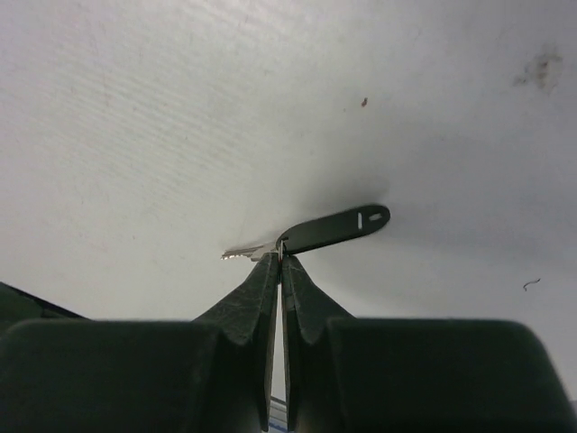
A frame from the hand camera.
The depth of point [447, 148] is 0.13 m.
Point [191, 228] has a depth from the camera of 0.19 m.
From the look of it, point [544, 100] is 0.11 m from the camera.
The estimated depth of point [239, 65] from the camera is 0.12 m.
Of point [24, 36] and point [208, 251], the one with the larger depth is point [208, 251].
The scene depth at point [128, 290] is 0.25 m.
